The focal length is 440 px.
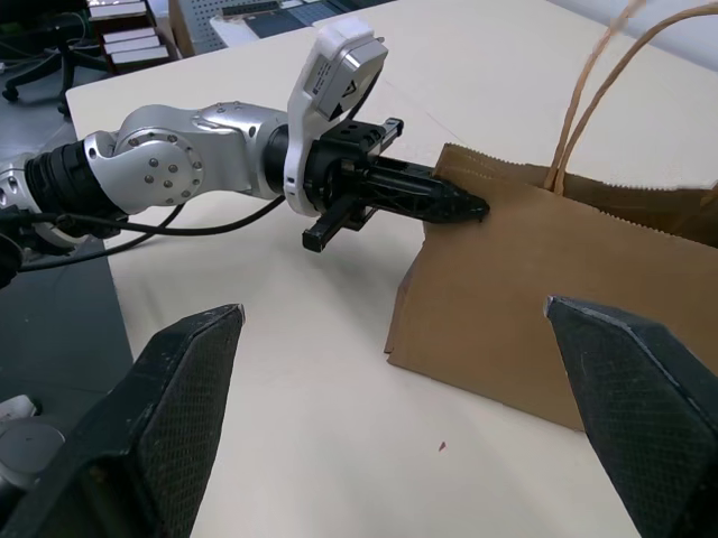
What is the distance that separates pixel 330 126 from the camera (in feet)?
0.87

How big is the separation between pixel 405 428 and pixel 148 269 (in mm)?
254

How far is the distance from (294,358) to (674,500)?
0.932 ft

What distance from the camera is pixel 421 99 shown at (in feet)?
1.76

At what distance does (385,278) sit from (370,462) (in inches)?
5.71

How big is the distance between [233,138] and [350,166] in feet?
0.26

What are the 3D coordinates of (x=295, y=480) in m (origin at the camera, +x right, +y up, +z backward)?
(-0.036, -0.134, -0.278)

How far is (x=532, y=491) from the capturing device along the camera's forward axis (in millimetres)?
265

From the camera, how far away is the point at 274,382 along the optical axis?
320 millimetres

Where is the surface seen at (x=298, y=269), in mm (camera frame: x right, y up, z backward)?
(-46, -1, -378)

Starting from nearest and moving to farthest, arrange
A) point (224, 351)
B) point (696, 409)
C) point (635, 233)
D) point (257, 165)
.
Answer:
1. point (696, 409)
2. point (224, 351)
3. point (635, 233)
4. point (257, 165)

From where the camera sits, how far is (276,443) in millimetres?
293

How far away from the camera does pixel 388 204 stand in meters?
0.26

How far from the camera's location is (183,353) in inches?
2.82

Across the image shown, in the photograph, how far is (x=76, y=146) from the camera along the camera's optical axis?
0.28 metres

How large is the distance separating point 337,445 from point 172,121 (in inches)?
9.19

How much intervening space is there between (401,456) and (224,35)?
37.99 inches

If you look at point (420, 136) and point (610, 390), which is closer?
point (610, 390)

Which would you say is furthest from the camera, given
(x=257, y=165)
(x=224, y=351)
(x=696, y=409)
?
(x=257, y=165)

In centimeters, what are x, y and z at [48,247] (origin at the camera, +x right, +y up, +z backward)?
(-20.7, 1.4, -29.9)

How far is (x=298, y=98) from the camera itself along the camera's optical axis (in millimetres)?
242

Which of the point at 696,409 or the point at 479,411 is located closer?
the point at 696,409

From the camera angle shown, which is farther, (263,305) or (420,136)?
(420,136)
